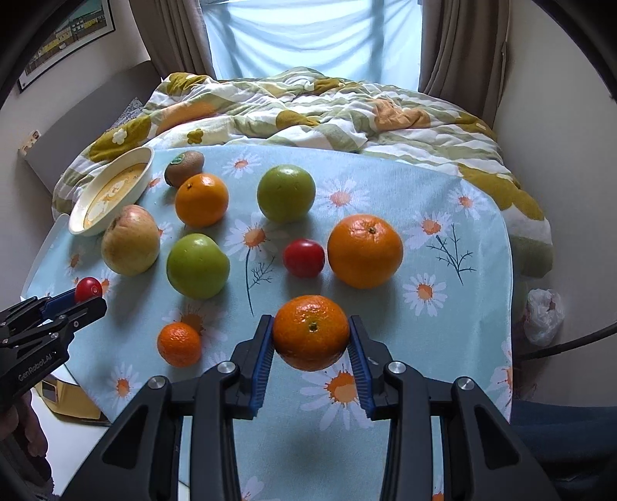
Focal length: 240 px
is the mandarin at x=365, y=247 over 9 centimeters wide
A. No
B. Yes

A

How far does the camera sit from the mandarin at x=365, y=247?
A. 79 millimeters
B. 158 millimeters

B

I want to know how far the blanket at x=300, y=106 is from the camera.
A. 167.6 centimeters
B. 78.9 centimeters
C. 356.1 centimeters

B

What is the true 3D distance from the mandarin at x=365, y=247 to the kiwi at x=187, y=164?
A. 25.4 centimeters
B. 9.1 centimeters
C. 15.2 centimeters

A

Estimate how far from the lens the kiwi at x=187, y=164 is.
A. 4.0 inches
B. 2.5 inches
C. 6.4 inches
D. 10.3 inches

D

